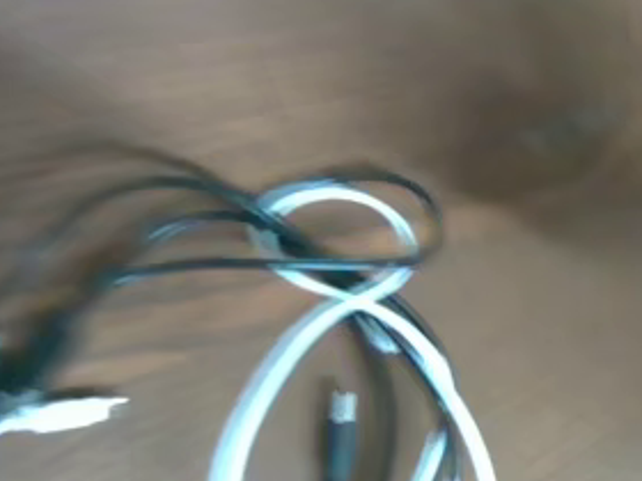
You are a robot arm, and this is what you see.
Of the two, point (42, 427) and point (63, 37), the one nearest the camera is point (42, 427).
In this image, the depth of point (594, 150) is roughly forty-two centimetres.
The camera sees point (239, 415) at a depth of thirty centimetres.
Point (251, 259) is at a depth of thirty-three centimetres.
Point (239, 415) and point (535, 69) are twenty-six centimetres apart.
